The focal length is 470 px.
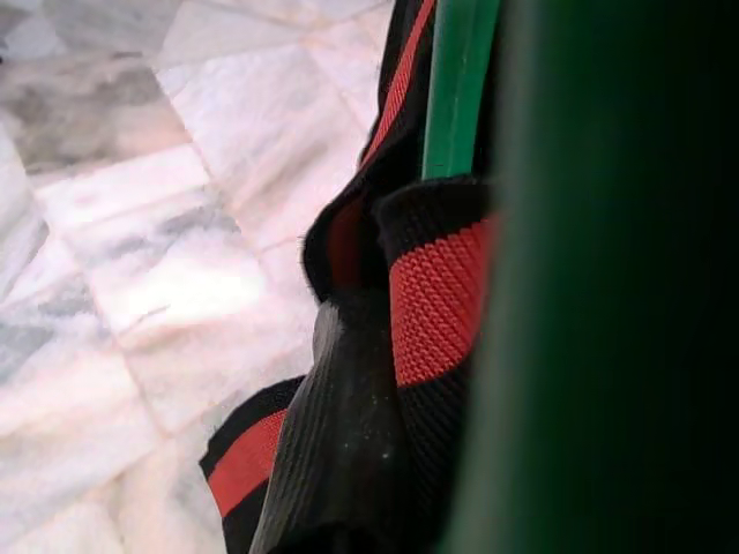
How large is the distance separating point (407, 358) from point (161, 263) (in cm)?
88.0

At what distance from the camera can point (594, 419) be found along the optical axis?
0.197 ft

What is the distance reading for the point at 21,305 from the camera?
0.817 metres

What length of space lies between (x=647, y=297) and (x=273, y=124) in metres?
1.017

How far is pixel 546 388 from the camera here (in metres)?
0.063

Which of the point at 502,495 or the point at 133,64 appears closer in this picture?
the point at 502,495

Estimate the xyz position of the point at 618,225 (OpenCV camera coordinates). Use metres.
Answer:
(0.032, -0.007, 0.061)

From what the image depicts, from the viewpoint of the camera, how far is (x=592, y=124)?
6.4cm

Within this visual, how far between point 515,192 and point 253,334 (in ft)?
2.580

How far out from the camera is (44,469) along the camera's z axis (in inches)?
28.32

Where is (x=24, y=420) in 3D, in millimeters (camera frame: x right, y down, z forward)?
(-564, 235, 745)

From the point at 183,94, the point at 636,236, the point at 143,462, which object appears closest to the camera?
the point at 636,236

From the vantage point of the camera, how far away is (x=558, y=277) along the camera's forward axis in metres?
0.065

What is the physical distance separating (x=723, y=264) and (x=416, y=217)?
0.041m

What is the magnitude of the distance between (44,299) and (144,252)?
18.7 centimetres

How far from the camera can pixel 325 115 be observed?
1007 mm

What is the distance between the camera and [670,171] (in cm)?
6.0

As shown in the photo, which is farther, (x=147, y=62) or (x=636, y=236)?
(x=147, y=62)

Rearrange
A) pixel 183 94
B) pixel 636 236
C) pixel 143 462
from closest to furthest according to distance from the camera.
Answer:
pixel 636 236 < pixel 143 462 < pixel 183 94

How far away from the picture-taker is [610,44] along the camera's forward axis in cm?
6.1

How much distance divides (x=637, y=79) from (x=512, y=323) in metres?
0.037

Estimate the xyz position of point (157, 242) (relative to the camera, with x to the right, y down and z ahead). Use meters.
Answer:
(-0.406, -0.061, 0.871)

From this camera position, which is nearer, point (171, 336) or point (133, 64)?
point (171, 336)
